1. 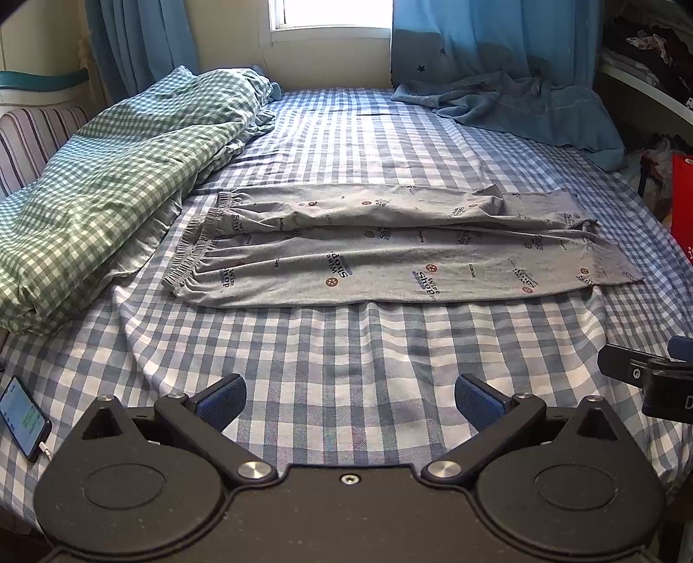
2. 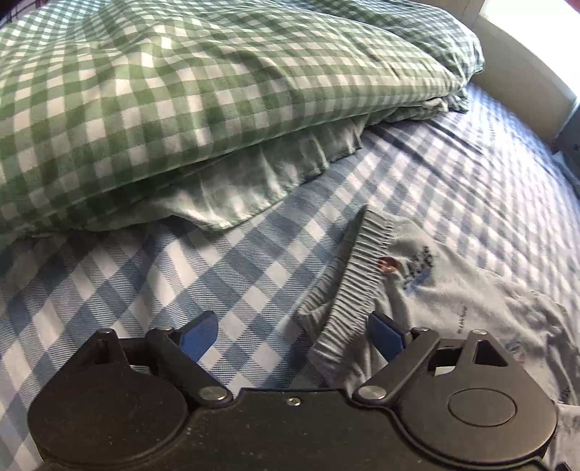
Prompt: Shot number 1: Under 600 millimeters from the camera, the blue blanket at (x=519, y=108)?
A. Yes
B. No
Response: B.

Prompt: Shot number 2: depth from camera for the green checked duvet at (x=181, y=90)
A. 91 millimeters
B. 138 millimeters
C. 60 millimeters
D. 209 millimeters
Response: B.

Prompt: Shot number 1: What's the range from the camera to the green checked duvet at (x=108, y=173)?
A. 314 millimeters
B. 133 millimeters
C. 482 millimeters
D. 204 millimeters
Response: C.

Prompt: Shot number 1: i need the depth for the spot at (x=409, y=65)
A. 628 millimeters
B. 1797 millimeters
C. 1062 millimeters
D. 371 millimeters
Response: C.

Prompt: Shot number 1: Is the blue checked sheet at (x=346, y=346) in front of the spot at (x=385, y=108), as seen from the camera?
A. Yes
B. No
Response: A.

